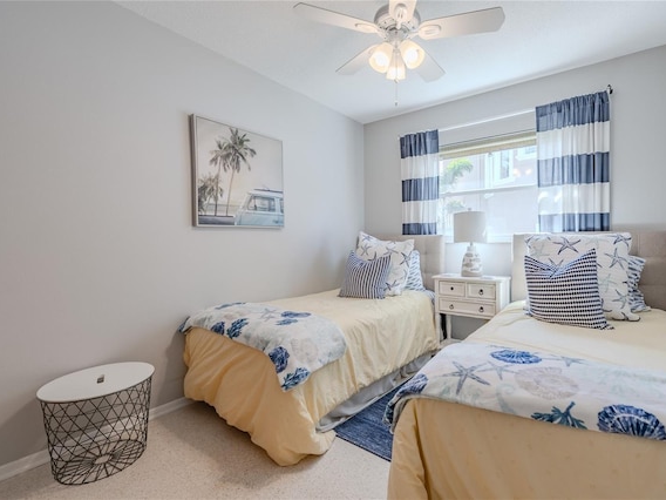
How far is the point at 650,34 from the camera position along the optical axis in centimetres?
209

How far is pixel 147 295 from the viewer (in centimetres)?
211

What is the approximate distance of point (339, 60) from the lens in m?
2.47

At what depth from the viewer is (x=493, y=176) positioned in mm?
3027

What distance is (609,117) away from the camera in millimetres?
2384

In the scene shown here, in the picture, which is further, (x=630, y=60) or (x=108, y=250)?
(x=630, y=60)

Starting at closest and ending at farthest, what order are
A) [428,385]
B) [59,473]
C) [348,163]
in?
1. [428,385]
2. [59,473]
3. [348,163]

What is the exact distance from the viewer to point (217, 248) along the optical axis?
2.48m

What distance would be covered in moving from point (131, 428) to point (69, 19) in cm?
229

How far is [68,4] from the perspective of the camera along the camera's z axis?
5.93 feet

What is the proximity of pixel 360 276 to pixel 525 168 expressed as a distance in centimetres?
176

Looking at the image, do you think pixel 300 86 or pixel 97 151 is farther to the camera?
pixel 300 86

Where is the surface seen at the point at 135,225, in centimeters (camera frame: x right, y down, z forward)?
(-121, -15, 206)

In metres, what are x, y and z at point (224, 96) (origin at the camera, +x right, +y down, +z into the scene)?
(-0.81, -1.15, 2.50)

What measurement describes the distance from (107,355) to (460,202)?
10.1 feet

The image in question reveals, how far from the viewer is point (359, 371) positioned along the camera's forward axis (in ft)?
6.58

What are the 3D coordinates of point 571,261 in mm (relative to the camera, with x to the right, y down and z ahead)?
(1467, 68, 1958)

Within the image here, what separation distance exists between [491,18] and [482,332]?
1.54 meters

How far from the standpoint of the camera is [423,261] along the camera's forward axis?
322 centimetres

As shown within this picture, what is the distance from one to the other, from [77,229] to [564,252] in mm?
2873

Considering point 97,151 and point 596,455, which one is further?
point 97,151

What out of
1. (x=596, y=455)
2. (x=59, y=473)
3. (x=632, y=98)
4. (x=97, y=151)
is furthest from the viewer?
(x=632, y=98)

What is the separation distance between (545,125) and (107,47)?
10.3ft
